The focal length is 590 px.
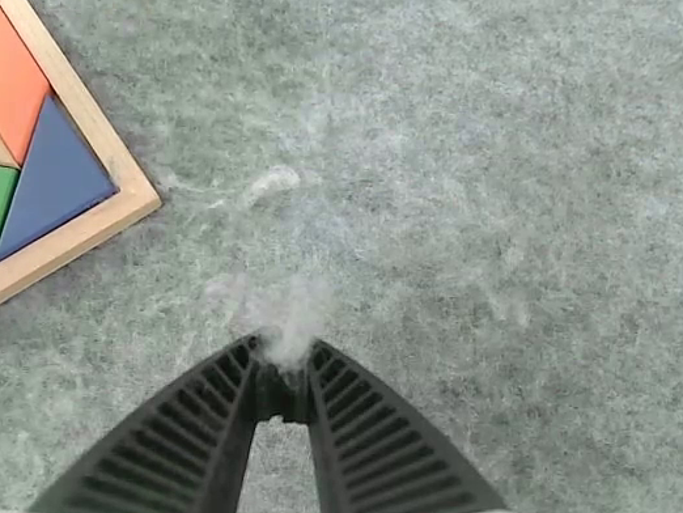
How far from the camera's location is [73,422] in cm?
20.2

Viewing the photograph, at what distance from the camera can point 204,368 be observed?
0.114 metres

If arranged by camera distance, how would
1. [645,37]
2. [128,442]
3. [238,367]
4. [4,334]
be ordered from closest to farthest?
[128,442] < [238,367] < [4,334] < [645,37]

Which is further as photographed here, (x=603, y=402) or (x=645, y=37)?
(x=645, y=37)

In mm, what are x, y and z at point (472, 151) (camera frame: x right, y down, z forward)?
(54, -43, 244)

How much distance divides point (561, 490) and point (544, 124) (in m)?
0.143

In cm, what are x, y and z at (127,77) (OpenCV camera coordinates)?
(-8.8, -7.3, 23.9)

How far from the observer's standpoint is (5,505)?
194mm

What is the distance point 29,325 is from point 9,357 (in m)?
0.013

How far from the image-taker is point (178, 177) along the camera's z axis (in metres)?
0.229

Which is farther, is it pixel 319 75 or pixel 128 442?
pixel 319 75

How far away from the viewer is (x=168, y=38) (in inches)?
9.67

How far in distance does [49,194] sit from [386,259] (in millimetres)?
127

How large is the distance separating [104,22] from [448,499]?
23.7 centimetres

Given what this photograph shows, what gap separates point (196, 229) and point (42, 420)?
0.085 metres

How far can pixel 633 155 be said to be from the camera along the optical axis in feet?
0.821

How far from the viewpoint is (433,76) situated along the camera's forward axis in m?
0.253

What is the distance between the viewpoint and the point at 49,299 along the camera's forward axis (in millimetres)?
214

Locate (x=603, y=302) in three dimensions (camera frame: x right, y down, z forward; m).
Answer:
(0.101, 0.018, 0.232)

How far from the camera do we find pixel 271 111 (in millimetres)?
241

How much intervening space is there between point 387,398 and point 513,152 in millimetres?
166

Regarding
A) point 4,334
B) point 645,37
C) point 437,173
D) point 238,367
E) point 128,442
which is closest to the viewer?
point 128,442

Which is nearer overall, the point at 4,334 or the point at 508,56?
the point at 4,334
